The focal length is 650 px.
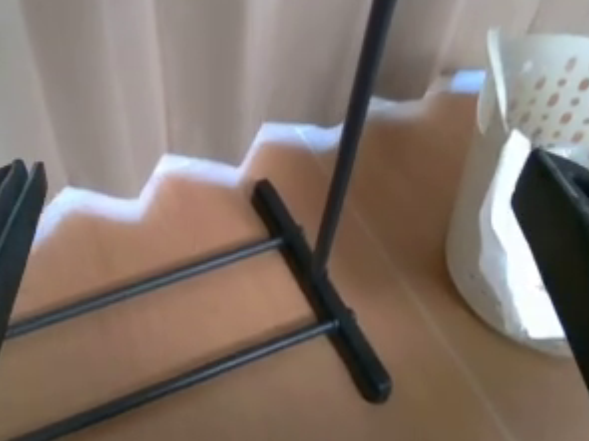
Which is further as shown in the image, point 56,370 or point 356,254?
point 356,254

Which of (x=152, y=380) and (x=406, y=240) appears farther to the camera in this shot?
(x=406, y=240)

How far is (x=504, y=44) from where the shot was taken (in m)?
0.914

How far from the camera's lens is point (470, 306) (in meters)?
1.041

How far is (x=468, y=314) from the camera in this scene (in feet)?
3.400

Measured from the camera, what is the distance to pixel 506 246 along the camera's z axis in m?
0.728

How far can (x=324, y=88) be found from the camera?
115.4 cm

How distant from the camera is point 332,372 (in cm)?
95.1

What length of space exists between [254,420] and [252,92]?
0.506 m

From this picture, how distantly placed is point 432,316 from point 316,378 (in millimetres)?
214

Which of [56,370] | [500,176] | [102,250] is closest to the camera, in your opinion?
[500,176]

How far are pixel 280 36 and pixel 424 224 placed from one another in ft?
1.308

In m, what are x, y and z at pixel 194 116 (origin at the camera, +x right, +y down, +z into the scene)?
(-0.165, -0.172, 1.065)

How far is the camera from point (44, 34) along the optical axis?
81.1cm

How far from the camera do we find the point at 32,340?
923mm

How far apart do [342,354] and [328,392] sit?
6.0 centimetres

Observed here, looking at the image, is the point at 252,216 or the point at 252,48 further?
the point at 252,216

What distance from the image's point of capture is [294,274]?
104.4 cm

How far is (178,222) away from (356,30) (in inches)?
16.80

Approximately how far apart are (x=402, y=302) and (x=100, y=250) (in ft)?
1.592

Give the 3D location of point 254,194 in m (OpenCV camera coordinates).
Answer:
(-0.070, -0.046, 1.126)

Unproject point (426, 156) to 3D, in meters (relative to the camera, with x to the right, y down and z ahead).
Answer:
(0.243, -0.121, 1.251)

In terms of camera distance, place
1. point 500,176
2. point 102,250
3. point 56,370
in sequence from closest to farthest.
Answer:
1. point 500,176
2. point 56,370
3. point 102,250
